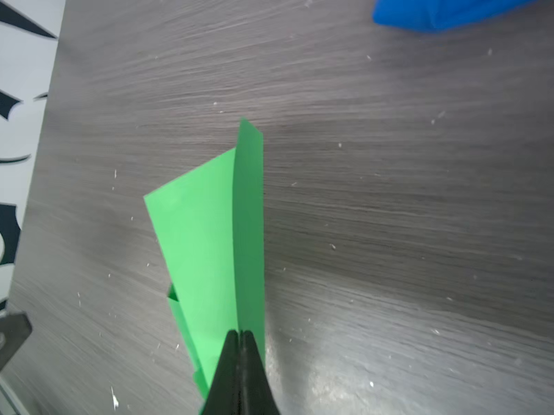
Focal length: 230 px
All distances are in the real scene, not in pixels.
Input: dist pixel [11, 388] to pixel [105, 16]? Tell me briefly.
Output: It comes to 56.6 centimetres.
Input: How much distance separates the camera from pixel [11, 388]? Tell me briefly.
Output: It's 30.6 centimetres away.
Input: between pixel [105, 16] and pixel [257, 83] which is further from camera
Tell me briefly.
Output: Pixel [105, 16] lies farther out.
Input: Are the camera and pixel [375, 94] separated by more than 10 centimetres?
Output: yes
